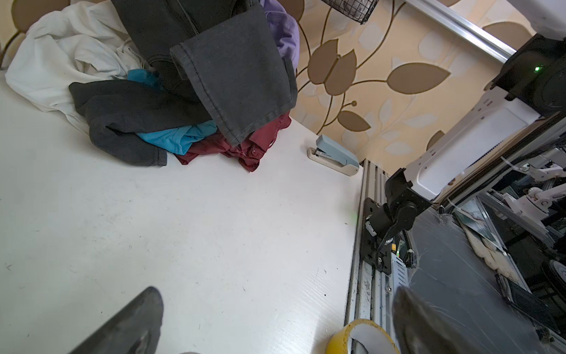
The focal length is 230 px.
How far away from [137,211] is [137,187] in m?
0.043

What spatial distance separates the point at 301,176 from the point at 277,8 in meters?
0.341

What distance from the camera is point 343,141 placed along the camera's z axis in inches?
31.64

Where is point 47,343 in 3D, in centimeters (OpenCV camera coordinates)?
(-22.4, 14.7, 22.0)

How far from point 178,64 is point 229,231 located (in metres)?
0.243

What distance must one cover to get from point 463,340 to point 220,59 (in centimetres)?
32.8

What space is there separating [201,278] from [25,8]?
0.537m

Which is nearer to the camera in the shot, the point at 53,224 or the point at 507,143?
the point at 53,224

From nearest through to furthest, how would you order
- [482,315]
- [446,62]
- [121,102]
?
[121,102] < [482,315] < [446,62]

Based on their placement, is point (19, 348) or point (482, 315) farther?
point (482, 315)

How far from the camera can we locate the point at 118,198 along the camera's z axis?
0.335m

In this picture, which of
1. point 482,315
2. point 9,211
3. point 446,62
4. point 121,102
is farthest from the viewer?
point 446,62

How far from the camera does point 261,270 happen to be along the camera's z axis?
0.365 m

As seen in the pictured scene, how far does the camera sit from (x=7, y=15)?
373mm

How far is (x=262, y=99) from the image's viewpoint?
34.1cm

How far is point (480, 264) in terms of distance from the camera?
0.675m

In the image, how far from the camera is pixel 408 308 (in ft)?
0.281

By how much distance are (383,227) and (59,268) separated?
0.522 meters

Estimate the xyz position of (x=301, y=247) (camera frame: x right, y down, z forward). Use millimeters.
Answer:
(33, 120, 429)

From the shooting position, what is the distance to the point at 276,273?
375 mm

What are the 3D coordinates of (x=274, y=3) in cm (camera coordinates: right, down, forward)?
(-1.8, -32.3, 44.7)

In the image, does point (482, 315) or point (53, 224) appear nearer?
point (53, 224)

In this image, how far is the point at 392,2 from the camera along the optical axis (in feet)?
1.913
